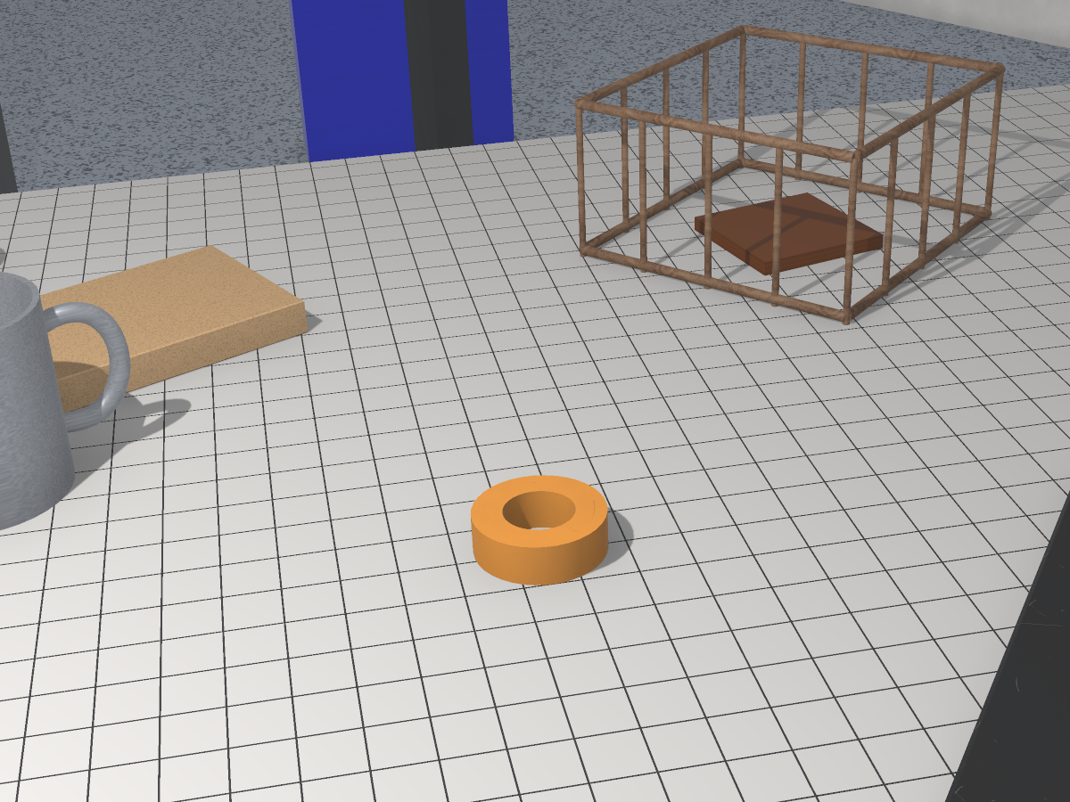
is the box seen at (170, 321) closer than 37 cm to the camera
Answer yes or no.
no
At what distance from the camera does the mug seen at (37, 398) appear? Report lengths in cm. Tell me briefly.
75.0 cm from the camera.
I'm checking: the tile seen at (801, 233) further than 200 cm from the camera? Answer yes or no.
no
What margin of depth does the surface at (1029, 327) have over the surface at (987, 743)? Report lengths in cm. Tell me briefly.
Close to 31.9 cm.
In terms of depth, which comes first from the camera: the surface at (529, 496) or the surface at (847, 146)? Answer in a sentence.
The surface at (529, 496) is nearer.
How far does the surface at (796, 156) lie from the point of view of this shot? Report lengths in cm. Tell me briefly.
Looks like 110.5 cm.
